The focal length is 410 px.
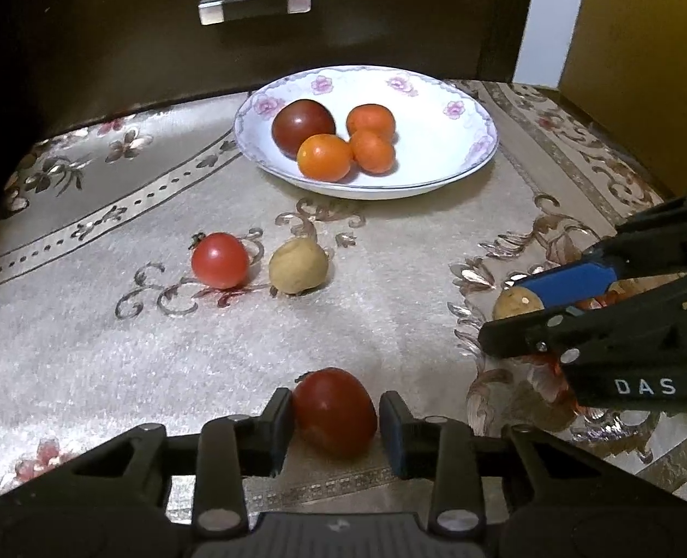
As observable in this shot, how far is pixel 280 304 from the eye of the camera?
0.20 m

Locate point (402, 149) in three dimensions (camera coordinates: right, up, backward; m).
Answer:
(0.043, 0.095, -0.284)

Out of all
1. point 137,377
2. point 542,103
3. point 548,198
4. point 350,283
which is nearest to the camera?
point 137,377

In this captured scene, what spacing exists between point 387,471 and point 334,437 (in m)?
0.03

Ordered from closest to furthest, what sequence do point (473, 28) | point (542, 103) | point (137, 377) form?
point (137, 377), point (473, 28), point (542, 103)

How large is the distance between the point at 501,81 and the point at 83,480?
18.68 inches

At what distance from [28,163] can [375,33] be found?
0.35 metres

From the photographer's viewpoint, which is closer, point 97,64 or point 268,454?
point 268,454

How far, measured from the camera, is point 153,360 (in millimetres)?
177

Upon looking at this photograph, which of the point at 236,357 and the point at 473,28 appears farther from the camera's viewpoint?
the point at 473,28

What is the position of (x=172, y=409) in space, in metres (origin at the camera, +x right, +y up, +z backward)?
(-0.075, -0.057, -0.161)

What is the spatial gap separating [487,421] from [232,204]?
19.5 centimetres

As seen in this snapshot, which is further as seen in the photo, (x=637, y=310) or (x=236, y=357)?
(x=236, y=357)

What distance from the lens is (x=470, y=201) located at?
0.26 metres

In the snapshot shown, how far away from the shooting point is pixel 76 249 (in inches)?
8.79

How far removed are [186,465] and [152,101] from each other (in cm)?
34.9

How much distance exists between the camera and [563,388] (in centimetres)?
17.0

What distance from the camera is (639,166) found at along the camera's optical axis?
2.137 ft

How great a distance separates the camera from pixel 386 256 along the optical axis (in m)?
0.23

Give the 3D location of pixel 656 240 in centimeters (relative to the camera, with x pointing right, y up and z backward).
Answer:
(13.2, 1.9, -13.4)

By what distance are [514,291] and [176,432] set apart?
165 millimetres

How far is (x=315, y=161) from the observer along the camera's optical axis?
0.23m

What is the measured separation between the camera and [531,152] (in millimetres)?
303
